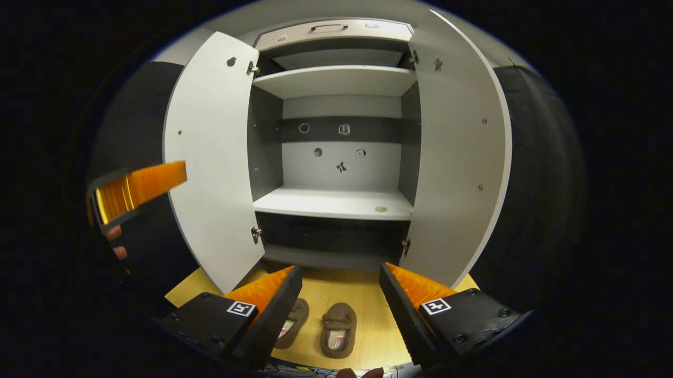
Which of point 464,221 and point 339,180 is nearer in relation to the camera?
point 464,221

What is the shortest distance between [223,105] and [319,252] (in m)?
0.592

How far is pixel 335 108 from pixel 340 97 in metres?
0.065

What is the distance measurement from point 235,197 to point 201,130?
21.5cm

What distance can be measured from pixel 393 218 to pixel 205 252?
1.556ft

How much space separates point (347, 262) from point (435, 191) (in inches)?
14.69

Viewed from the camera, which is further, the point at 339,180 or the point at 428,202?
the point at 339,180

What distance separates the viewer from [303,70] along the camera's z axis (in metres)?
0.340

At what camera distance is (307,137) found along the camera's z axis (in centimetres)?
67.2

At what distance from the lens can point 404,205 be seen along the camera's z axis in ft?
1.681

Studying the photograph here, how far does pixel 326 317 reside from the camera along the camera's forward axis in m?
0.359

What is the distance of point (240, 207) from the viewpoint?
40.6 cm

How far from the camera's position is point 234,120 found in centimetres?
33.3

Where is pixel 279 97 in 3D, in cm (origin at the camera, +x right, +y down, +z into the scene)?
(-24.4, -46.0, 57.9)

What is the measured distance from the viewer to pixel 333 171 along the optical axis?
0.705 m

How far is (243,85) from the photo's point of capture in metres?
0.316

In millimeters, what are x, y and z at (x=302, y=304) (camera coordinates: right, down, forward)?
(-111, 402, 419)

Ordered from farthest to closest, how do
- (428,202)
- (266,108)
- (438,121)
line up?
(266,108) → (428,202) → (438,121)

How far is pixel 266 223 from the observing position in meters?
0.581

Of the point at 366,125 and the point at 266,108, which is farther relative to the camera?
the point at 366,125

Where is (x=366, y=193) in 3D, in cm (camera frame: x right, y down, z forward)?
(11.1, 0.1, 63.7)

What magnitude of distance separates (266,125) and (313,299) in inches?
27.83

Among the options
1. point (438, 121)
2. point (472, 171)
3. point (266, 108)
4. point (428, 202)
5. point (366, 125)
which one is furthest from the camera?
point (366, 125)
